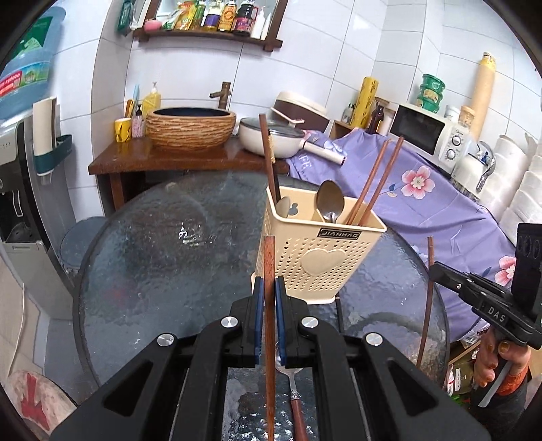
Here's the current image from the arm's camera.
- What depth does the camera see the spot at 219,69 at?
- 0.824 m
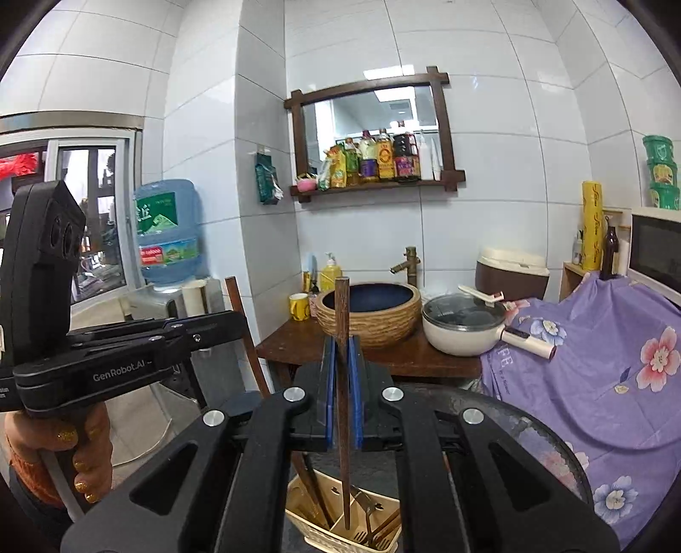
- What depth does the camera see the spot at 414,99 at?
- 0.937 m
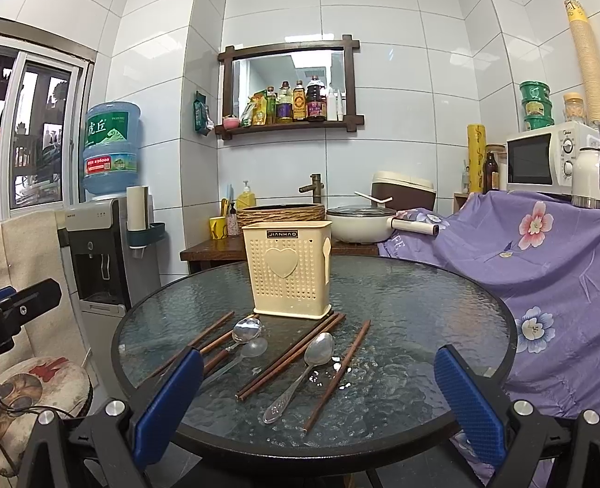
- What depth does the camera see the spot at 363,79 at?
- 1.337 m
